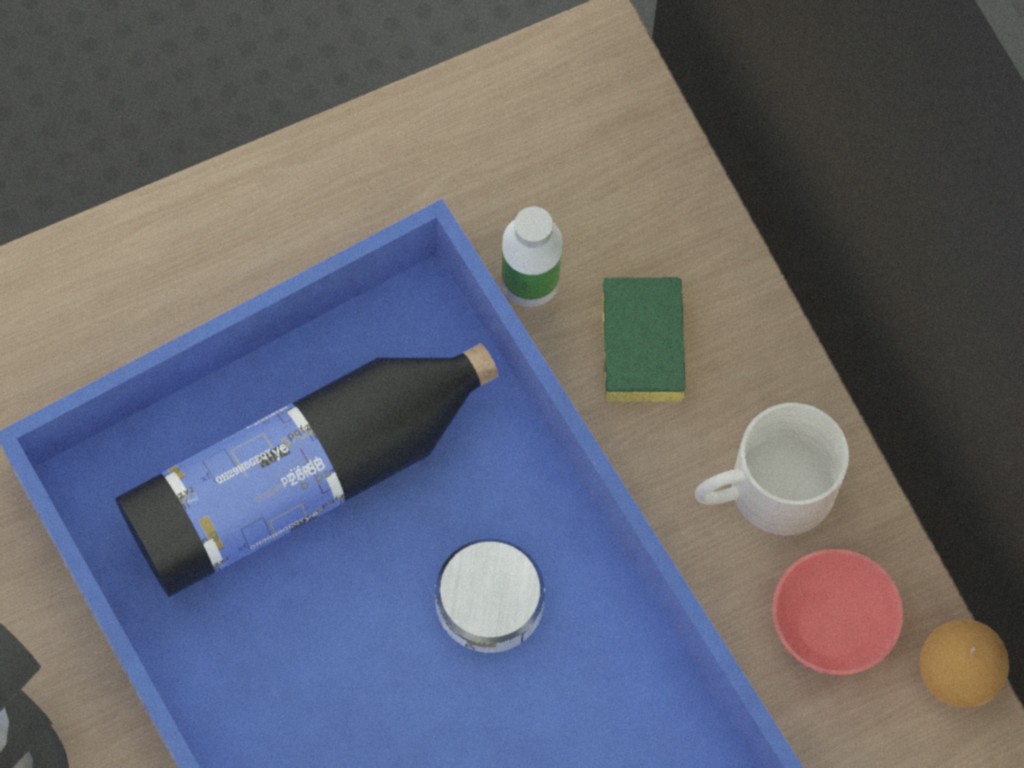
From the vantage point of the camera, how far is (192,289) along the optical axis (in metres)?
2.255

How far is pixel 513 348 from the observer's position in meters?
2.180

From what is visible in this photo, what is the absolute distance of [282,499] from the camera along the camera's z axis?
82.98 inches

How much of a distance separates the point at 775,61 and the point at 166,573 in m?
0.632

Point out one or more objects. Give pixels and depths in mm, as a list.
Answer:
- sponge (643, 339): 2214 mm
- bottle (297, 463): 2108 mm

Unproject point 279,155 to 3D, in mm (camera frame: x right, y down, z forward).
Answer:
(-195, -192, 2300)

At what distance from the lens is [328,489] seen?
83.52 inches

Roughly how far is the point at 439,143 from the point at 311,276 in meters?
0.199

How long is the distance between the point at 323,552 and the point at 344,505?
0.042 meters

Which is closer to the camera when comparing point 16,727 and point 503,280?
point 16,727

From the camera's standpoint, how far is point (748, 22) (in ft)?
7.290

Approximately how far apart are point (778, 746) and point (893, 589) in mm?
169

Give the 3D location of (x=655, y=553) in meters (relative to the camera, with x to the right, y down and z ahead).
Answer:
(0.110, 0.130, 2.101)

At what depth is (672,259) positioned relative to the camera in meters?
2.271

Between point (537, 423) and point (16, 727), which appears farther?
point (537, 423)

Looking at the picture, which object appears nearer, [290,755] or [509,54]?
[290,755]

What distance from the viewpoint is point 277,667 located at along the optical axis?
2.138 meters

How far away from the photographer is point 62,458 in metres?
2.197
